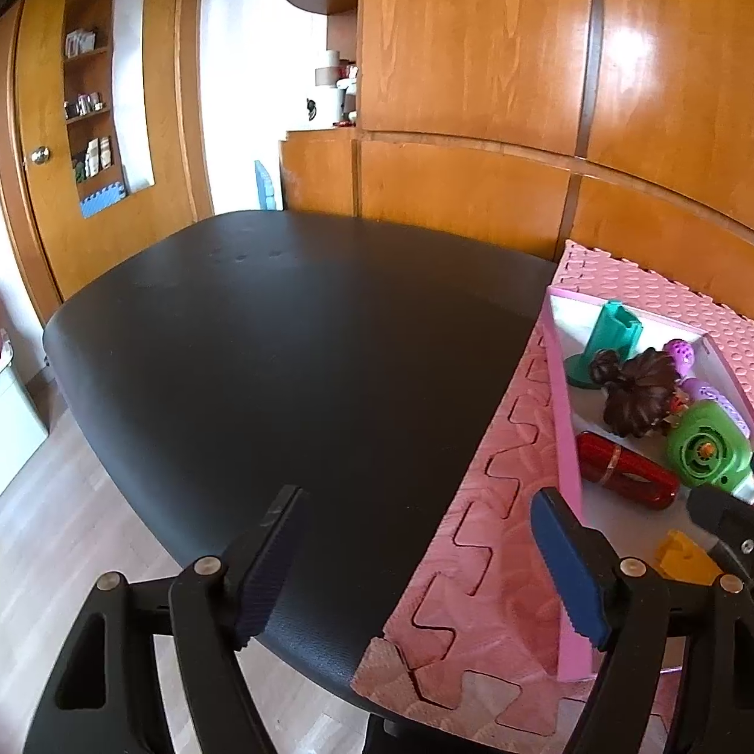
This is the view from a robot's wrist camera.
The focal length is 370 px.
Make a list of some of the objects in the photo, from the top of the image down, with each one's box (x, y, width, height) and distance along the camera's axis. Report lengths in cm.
- white mug: [305, 86, 41, 43], 59.6 cm
- teal plastic holder: [565, 300, 78, 89], 22.9 cm
- purple toy microphone: [663, 339, 32, 41], 23.5 cm
- red cylinder: [577, 432, 103, 78], 18.0 cm
- orange plastic block: [656, 530, 67, 56], 13.8 cm

